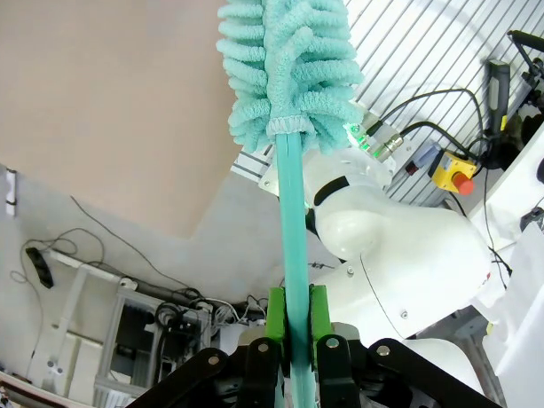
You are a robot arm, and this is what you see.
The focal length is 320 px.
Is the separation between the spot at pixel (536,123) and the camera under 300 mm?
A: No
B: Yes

A

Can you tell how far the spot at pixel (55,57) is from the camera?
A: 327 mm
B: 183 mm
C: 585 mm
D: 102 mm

A

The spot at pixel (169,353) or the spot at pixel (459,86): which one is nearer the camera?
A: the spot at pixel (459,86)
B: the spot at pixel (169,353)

A

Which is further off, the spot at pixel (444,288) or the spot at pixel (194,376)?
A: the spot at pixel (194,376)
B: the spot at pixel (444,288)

B

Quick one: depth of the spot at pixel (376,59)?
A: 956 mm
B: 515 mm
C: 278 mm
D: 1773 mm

B

